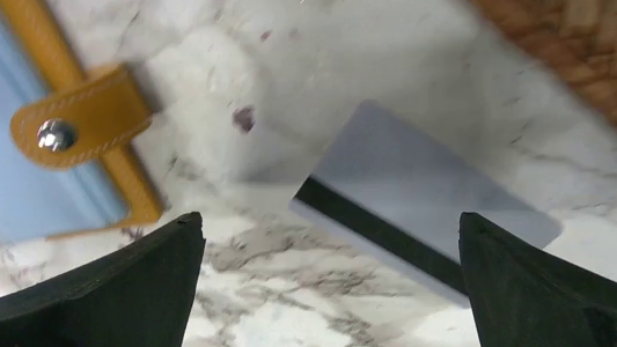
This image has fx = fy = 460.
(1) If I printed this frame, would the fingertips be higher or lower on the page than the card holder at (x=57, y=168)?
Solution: Lower.
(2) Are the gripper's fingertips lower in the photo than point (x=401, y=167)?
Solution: Yes.
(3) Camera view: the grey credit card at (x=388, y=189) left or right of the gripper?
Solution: Right.
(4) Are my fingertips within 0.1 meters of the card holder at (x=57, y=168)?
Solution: Yes.
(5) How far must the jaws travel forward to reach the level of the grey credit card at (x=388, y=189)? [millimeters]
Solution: Approximately 17 millimeters.
